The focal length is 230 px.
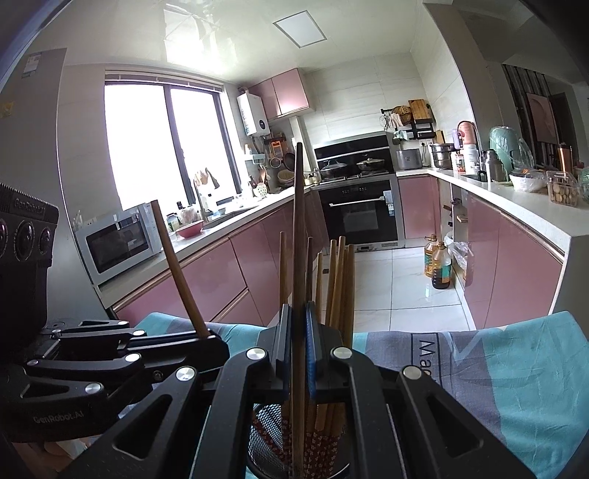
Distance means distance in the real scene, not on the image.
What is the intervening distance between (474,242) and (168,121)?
2318 mm

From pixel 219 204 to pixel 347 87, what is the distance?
80.22 inches

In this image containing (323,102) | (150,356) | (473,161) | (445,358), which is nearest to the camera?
(150,356)

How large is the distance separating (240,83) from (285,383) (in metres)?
2.94

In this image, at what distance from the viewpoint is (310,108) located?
87.28 inches

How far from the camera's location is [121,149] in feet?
3.55

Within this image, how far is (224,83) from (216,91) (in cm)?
14.3

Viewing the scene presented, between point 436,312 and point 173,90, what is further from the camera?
point 173,90

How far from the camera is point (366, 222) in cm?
221.5

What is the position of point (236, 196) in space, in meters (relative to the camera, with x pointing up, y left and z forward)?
(0.594, 0.610, 2.205)

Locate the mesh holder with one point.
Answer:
(269, 439)

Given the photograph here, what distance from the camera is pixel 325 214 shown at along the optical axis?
2.33m

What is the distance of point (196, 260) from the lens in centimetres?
94.0

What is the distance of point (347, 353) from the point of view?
0.250 ft

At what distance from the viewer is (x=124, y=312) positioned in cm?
59.4

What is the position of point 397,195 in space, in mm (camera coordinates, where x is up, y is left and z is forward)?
(572, -965, 1967)

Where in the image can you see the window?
(162, 147)

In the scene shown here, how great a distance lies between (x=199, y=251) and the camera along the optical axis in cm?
97.0
